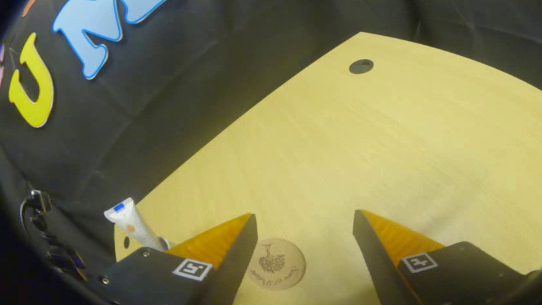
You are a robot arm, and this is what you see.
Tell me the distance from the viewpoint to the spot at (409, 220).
~18.3 centimeters.
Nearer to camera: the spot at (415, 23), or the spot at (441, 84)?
The spot at (441, 84).
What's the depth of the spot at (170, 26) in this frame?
~34.2 centimeters.
